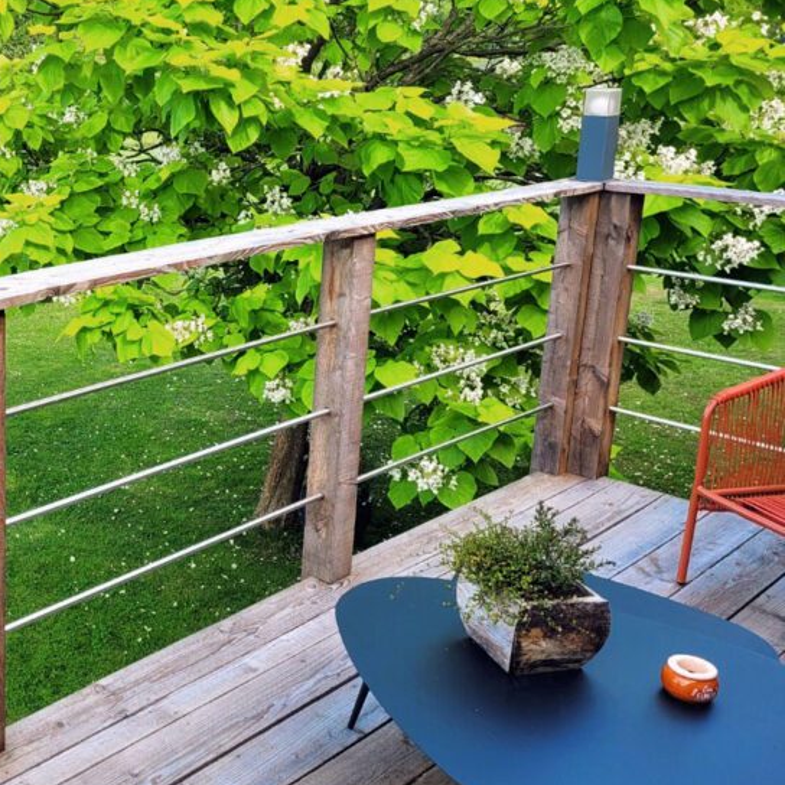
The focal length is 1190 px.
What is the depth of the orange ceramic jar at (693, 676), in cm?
202.7
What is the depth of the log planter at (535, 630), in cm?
206.6
